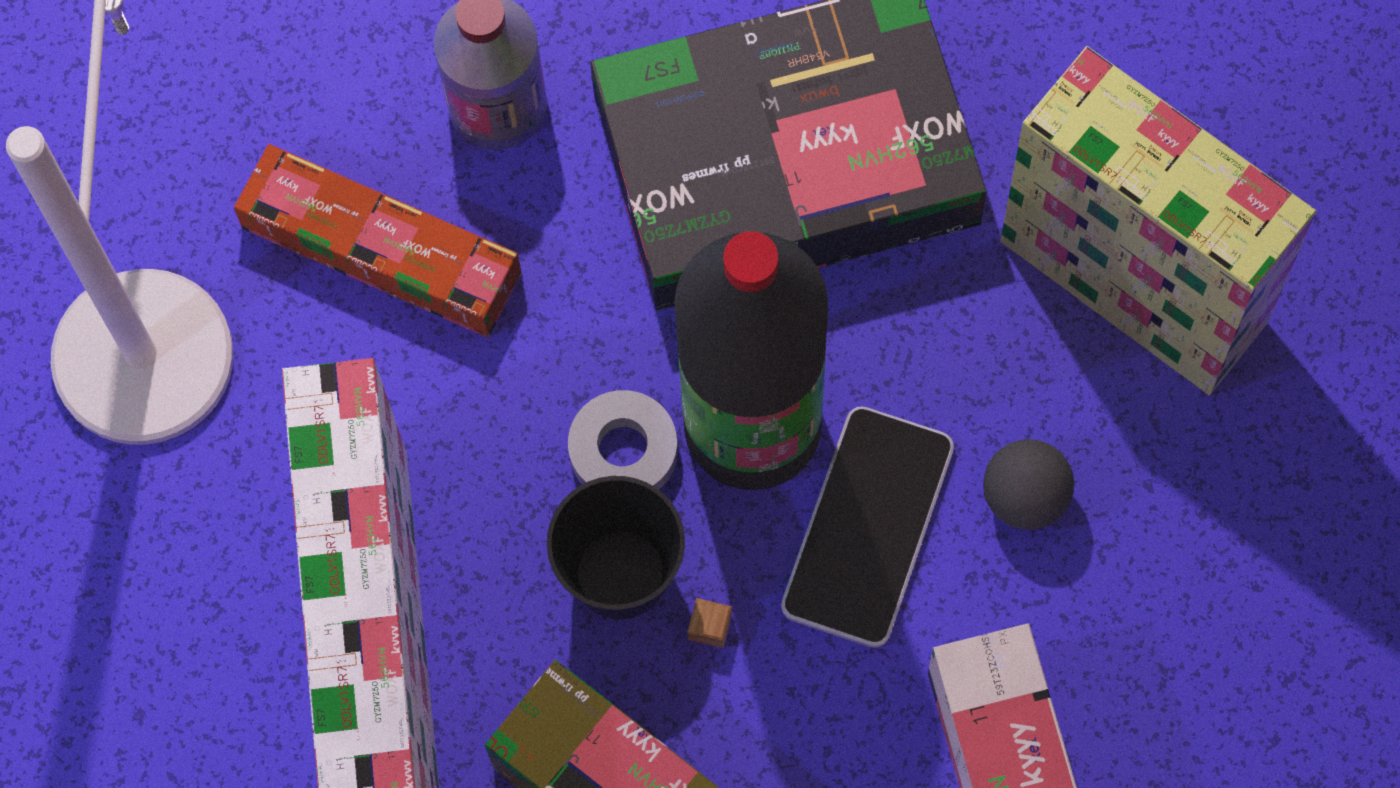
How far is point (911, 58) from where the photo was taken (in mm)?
2179

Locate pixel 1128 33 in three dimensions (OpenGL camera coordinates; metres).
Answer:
(0.283, 0.238, -2.248)

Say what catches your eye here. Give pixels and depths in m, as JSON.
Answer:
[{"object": "bolt", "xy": [117, 15], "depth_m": 2.051}, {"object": "cup", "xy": [616, 545], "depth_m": 2.144}]

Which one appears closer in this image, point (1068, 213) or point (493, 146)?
point (1068, 213)

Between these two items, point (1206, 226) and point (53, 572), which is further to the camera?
point (53, 572)

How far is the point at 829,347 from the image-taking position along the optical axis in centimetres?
218.5

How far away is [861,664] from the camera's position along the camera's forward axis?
2122 millimetres

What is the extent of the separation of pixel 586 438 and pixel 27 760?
40.1 centimetres

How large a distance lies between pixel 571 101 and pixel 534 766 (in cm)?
46.5

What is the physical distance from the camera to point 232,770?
210.9cm

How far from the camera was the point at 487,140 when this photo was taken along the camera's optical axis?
7.272 ft

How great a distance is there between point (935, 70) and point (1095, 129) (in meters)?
0.193

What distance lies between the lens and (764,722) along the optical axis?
83.14 inches

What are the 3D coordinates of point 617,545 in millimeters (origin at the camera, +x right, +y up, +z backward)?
(-52, -95, -2144)

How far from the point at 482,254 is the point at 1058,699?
0.459 m

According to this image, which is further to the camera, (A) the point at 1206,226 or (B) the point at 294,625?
(B) the point at 294,625

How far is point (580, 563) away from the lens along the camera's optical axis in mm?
2141

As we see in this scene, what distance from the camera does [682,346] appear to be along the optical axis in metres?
1.966
